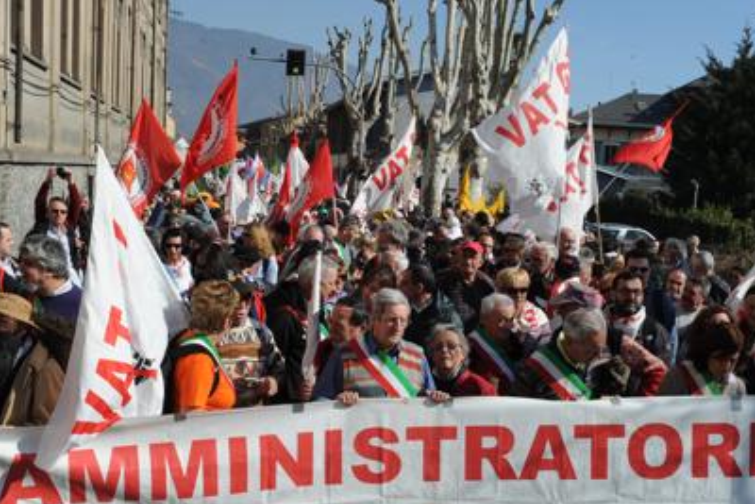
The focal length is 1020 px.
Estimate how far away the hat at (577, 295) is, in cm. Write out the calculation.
Opposite edges: (552, 295), (603, 302)
Real size: about 26.1 cm
Apparent size = sqrt((603 - 552)^2 + (302 - 295)^2) = 51 px
Distance from the camera = focal length * real size / apparent size = 1020 * 26.1 / 51 = 522.0 cm
